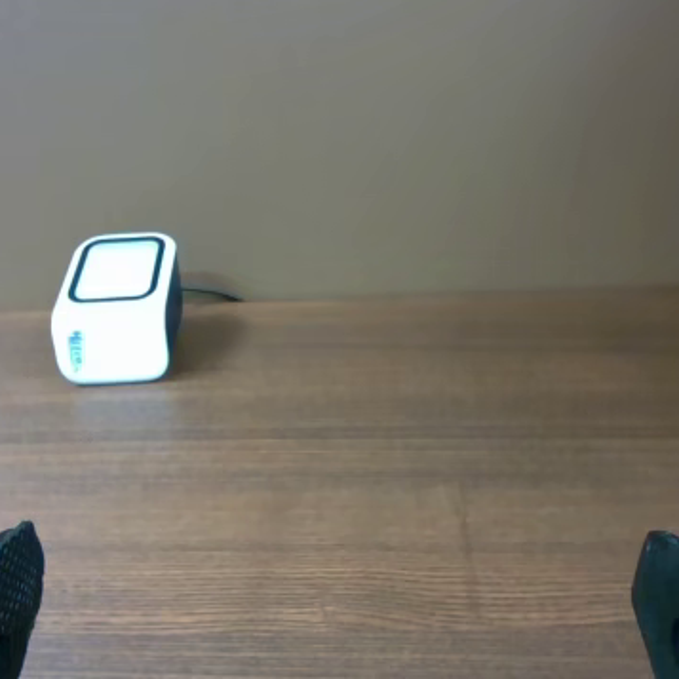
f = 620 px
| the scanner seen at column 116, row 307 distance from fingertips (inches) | 17 |
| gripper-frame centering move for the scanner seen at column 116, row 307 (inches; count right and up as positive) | -7, -4 |
